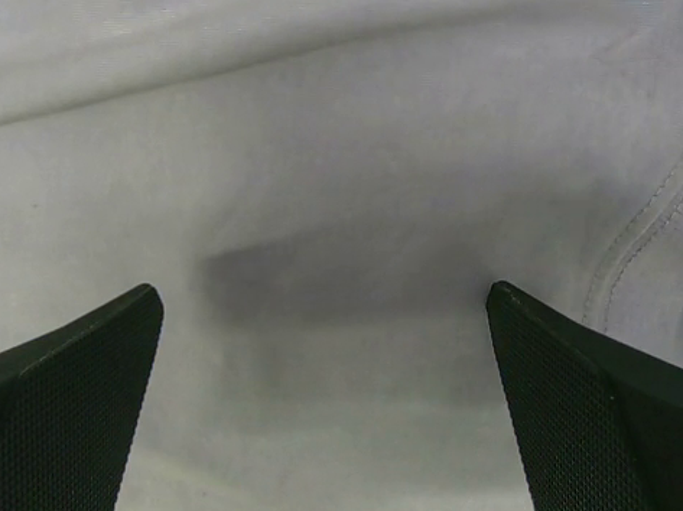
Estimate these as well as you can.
Taking depth into account, what's the distance between point column 644, row 230 and point column 67, row 228 in millimeters? -> 162 millimeters
Point column 283, row 498 is further than point column 400, row 210 by how much in millimeters? -> 32 millimeters
Measure how much further back point column 263, row 300 is relative to point column 644, row 230. Answer in millimeters. -> 23 millimeters
What distance is point column 592, row 436 from the camera at in millimeters? -> 89 millimeters
distance camera point column 156, row 207
Answer in millimeters. -> 163 millimeters
